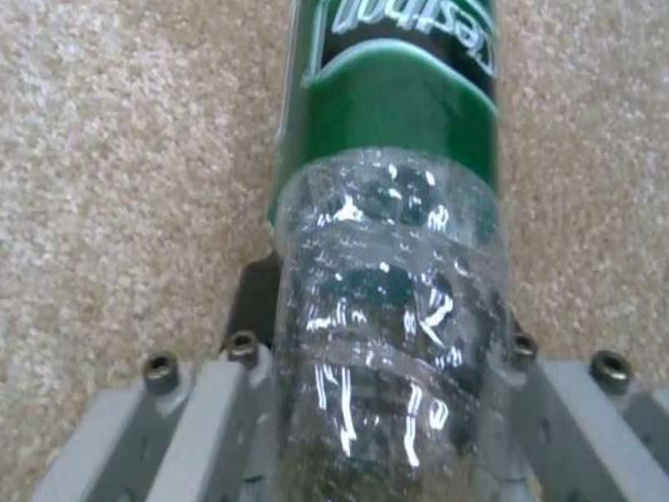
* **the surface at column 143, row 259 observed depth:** 12.3 cm
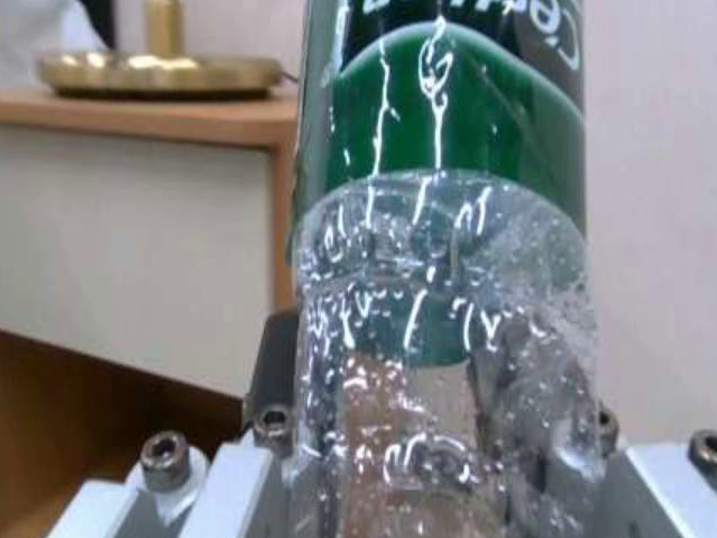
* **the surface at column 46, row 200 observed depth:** 44.8 cm
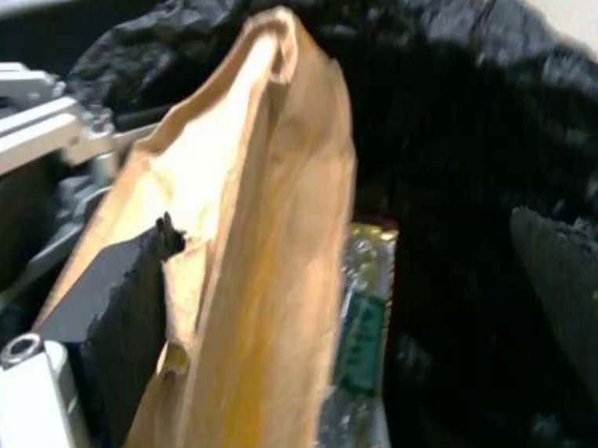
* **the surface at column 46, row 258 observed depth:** 13.7 cm
